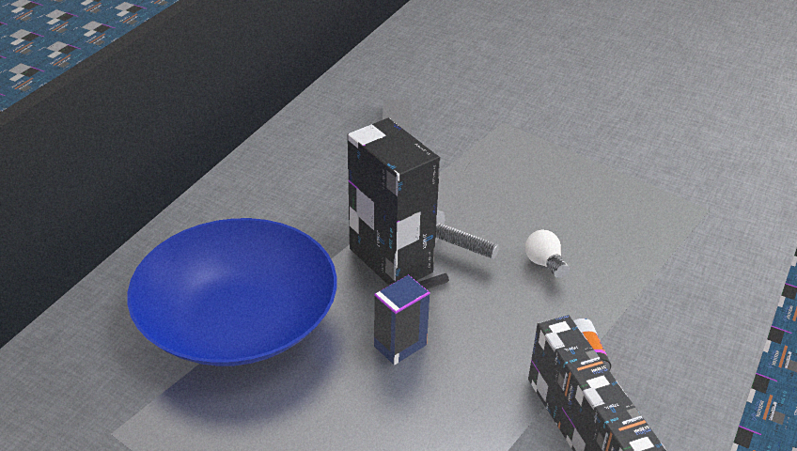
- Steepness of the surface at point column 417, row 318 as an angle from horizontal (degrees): 90
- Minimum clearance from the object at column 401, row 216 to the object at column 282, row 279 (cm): 4.6
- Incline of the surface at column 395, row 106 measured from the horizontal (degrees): 0
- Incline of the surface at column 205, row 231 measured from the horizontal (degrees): 60
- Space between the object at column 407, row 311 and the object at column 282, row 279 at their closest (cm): 3.9
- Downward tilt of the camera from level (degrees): 40
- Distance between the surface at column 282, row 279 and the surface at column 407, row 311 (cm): 15.7
